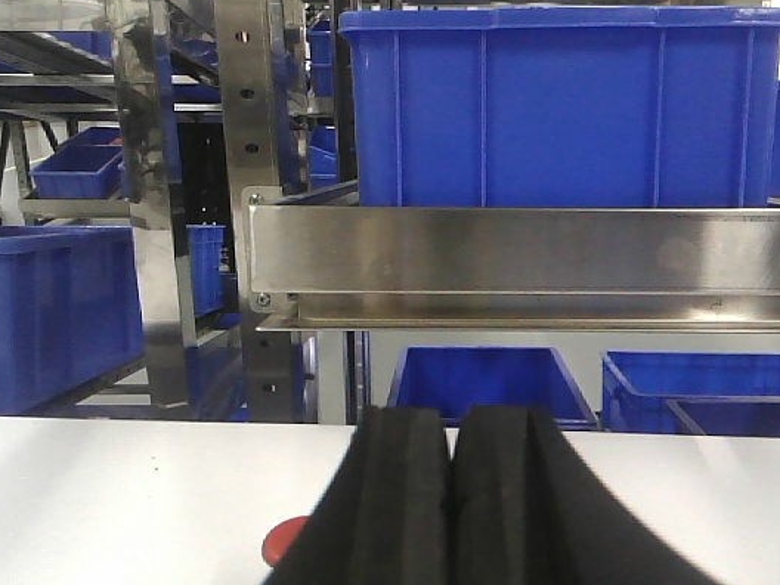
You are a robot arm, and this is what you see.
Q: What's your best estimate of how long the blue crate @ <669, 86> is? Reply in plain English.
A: The length of the blue crate @ <669, 86> is about 33.4 centimetres.
